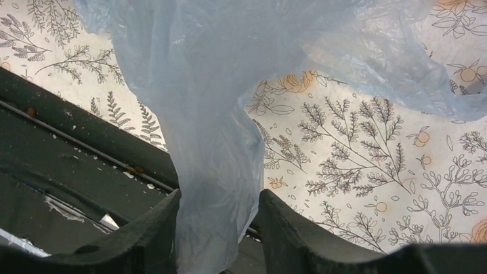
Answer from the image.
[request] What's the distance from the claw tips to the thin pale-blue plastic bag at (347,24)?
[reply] About 7.3 inches
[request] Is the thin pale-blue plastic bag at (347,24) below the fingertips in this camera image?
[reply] No
